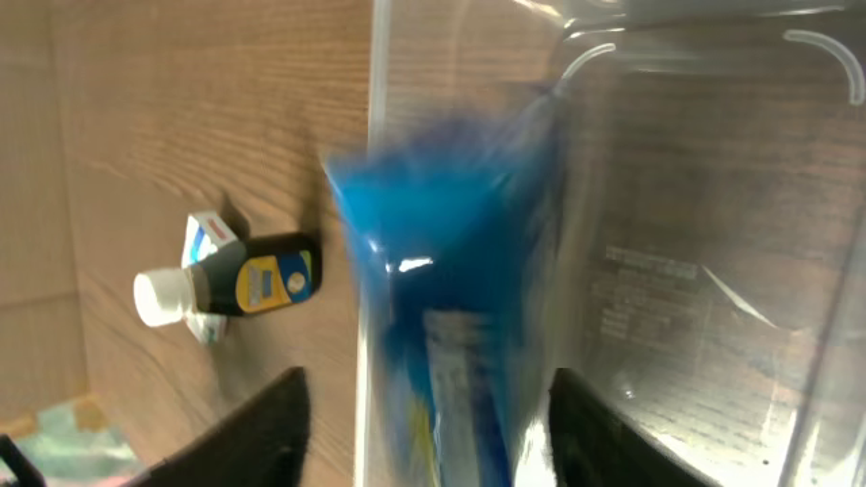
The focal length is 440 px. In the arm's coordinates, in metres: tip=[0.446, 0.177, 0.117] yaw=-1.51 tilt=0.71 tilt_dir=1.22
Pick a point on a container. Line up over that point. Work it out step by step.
Container: at (708, 305)
Going straight down, the gripper lands at: (607, 285)
Offset right in the picture: about 0.038 m
Offset up in the picture: about -0.001 m
Picture right, in the arm's axes = (cos(yaw), sin(yaw)) = (cos(-1.51), sin(-1.51)) = (0.061, -0.998)
Picture up, in the arm's axes = (-sin(yaw), cos(yaw)) = (0.998, 0.061)
Move = offset right * picture right + offset up * picture up = 0.038 * (0.061, -0.998) + (-0.001) * (0.998, 0.061) = (0.001, -0.038) m
New position = tip + move = (0.446, 0.177) + (0.001, -0.038) = (0.447, 0.139) m
Length of the move = sqrt(0.001^2 + (-0.038)^2) = 0.038 m
Already lined up (within 0.02 m)? 0.038 >= 0.02, so no
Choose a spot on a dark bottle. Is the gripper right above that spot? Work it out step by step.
Dark bottle: at (260, 276)
Going straight down, the gripper lands at: (607, 285)
Offset right in the picture: about -0.197 m
Offset up in the picture: about -0.018 m (as if seen from straight overhead; perspective puts the point's pixel above the landing spot)
Picture right, in the arm's axes = (cos(yaw), sin(yaw)) = (cos(-1.51), sin(-1.51)) = (0.061, -0.998)
Picture up, in the arm's axes = (-sin(yaw), cos(yaw)) = (0.998, 0.061)
Move = offset right * picture right + offset up * picture up = -0.197 * (0.061, -0.998) + (-0.018) * (0.998, 0.061) = (-0.030, 0.196) m
New position = tip + move = (0.446, 0.177) + (-0.030, 0.196) = (0.416, 0.373) m
Length of the move = sqrt((-0.030)^2 + 0.196^2) = 0.198 m
Lined up (within 0.02 m)? 0.198 >= 0.02, so no
